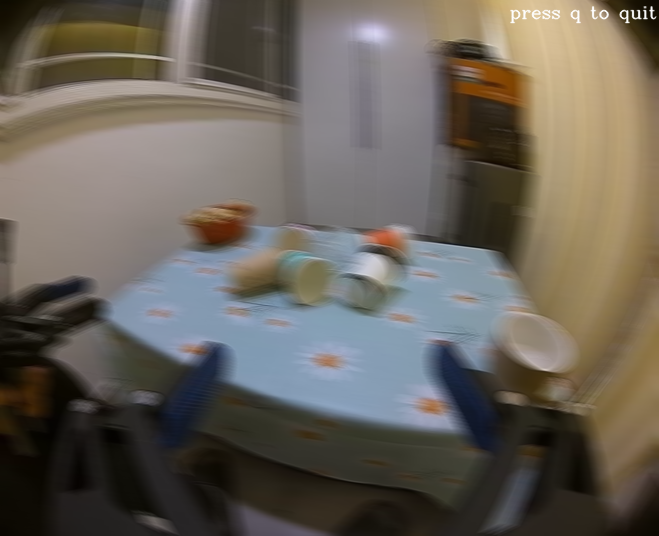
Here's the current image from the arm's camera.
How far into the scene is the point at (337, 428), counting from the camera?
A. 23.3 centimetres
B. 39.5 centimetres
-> A
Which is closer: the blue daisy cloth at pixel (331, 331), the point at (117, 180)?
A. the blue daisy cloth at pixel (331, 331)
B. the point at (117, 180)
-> A
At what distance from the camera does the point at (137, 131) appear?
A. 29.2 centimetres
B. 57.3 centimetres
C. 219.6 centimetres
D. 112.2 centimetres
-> B
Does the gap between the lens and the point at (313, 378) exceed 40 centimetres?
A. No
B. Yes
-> A
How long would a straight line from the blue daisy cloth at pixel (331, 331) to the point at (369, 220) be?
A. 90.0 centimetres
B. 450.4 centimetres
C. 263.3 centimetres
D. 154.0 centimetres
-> D
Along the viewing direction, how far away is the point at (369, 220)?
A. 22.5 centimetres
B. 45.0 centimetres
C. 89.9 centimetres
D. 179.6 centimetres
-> D
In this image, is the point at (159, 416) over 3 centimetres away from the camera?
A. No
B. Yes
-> B
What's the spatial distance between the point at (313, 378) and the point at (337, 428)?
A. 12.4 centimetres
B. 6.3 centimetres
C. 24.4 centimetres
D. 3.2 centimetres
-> B
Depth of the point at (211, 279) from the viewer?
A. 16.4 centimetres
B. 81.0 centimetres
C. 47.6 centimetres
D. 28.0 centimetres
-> C
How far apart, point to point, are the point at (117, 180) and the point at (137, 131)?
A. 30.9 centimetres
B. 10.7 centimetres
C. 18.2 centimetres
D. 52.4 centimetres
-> C
